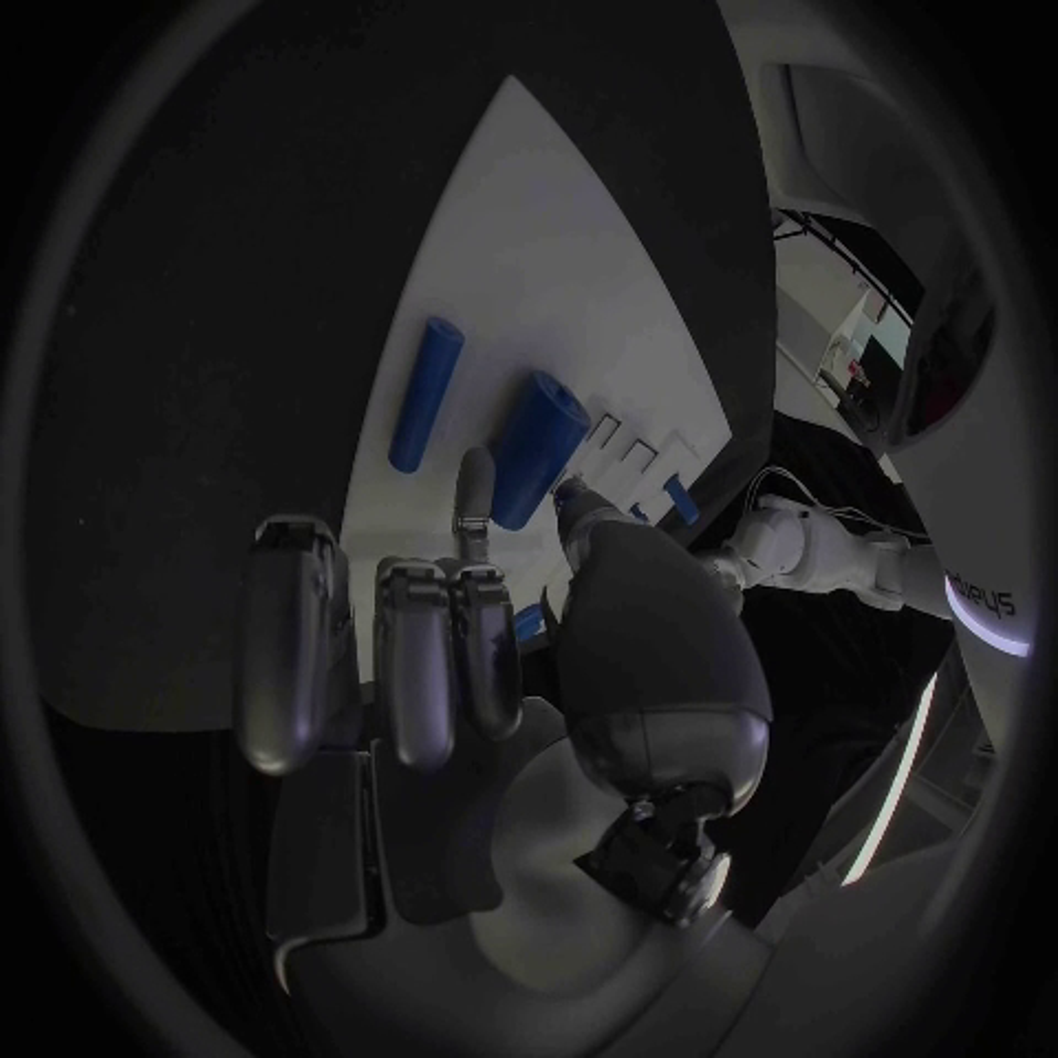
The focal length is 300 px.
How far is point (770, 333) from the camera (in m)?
0.210
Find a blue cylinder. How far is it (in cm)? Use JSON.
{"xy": [549, 424], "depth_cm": 12.0}
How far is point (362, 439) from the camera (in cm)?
10.9
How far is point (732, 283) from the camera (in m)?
0.147
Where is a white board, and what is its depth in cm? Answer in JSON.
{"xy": [527, 252], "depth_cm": 9.1}
